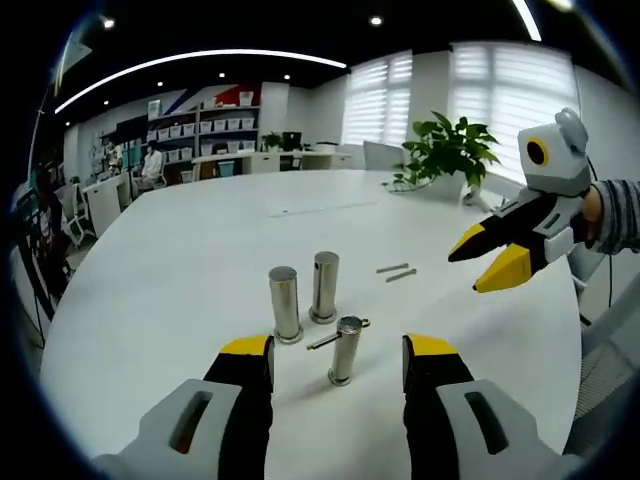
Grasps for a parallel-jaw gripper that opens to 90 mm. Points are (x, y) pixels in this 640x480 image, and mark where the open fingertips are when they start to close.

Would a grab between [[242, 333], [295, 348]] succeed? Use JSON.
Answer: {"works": false, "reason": "misses"}

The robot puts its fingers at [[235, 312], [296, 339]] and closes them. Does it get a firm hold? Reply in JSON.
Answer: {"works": false, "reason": "slips"}

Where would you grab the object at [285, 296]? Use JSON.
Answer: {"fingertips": [[262, 291], [315, 316]]}

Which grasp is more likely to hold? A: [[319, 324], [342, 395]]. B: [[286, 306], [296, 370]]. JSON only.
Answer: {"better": "A", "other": "blocked"}

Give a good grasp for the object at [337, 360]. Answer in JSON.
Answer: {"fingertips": [[325, 334], [350, 380]]}

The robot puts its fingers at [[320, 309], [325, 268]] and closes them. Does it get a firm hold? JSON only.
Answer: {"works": true}

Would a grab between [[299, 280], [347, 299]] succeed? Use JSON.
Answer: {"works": true}

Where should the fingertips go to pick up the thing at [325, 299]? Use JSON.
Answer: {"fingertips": [[308, 297], [340, 278]]}

